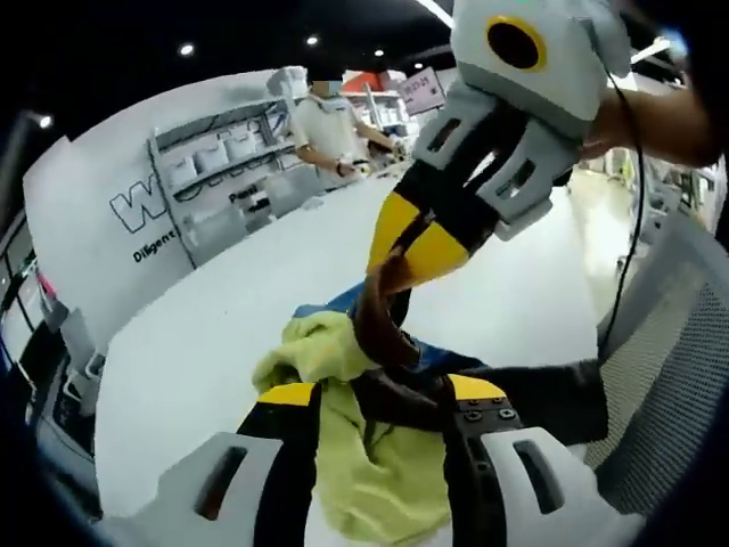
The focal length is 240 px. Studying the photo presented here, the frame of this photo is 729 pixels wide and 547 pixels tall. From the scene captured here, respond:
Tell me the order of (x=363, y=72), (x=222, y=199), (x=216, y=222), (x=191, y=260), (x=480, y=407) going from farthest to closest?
1. (x=363, y=72)
2. (x=222, y=199)
3. (x=191, y=260)
4. (x=216, y=222)
5. (x=480, y=407)

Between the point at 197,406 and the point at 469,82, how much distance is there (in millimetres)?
437

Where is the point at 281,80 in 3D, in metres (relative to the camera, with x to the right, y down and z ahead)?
(-1.039, -2.264, 2.029)

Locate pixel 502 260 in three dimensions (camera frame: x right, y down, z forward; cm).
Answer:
(21.2, -2.0, 34.5)

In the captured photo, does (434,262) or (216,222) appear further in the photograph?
(216,222)

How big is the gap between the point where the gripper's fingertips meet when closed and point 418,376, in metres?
0.11

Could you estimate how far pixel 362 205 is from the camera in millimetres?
851

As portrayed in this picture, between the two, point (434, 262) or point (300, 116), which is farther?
point (300, 116)

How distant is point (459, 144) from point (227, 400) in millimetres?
350

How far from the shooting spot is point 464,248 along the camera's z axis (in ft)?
0.33

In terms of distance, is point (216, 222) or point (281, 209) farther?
point (281, 209)

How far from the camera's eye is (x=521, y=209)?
0.09 meters

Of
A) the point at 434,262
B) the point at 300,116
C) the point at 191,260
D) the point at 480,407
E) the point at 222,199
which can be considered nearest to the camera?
the point at 480,407

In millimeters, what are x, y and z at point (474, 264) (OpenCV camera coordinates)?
(165, -13, 358)

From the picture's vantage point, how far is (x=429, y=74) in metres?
1.39

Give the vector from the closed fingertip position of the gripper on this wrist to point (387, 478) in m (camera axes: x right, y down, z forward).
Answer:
(0.016, 0.101, 0.006)

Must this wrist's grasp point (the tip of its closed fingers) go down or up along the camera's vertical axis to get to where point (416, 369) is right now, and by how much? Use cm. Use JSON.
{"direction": "down", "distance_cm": 4.4}

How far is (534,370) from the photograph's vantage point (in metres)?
0.18

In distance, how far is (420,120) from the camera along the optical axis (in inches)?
170.07

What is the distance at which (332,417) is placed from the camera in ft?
0.59

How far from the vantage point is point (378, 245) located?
0.12 meters

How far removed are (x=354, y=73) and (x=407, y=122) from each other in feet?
4.73

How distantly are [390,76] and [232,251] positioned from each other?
4909 millimetres

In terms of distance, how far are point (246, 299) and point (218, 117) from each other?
7.791 ft

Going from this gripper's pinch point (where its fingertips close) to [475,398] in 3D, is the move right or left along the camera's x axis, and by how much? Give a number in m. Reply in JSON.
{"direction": "right", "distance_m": 0.046}

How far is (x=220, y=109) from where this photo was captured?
155.6 centimetres

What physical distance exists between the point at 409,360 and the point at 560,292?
268 mm
